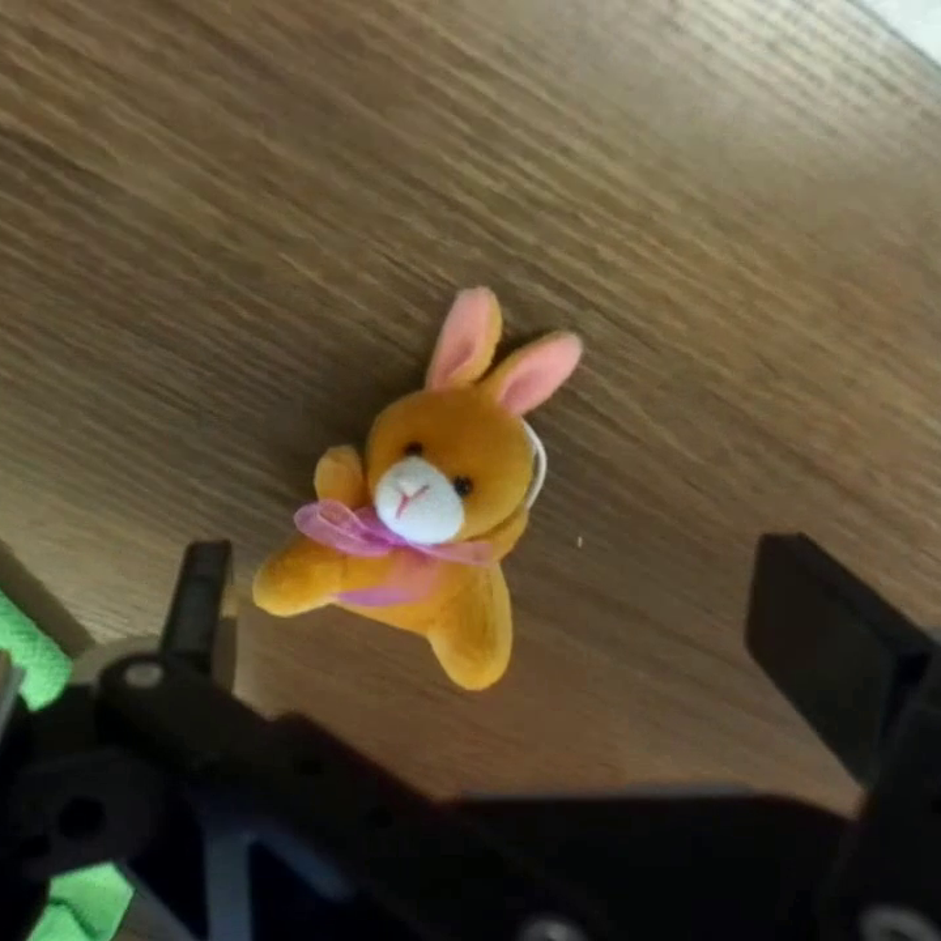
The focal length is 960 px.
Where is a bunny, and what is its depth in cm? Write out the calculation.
Position in the image: (435, 497)
Edges: (381, 621), (500, 312)
Size in pixels = sqrt((500 - 381)^2 + (621 - 312)^2) = 331 px
True size: about 7.4 cm
Distance from the camera = focal length * true size / size in pixels = 960 * 7.4 / 331 = 21.5 cm
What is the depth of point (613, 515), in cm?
24.5
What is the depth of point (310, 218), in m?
0.208
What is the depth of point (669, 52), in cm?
19.8
